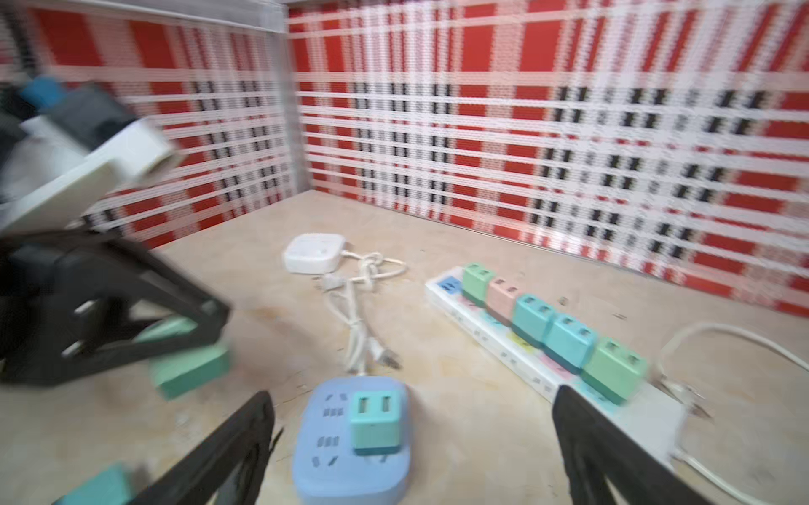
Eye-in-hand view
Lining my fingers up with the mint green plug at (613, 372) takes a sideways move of 19.2 centimetres to the right.
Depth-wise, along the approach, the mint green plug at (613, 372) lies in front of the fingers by 12.8 centimetres.
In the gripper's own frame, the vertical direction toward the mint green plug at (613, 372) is down.
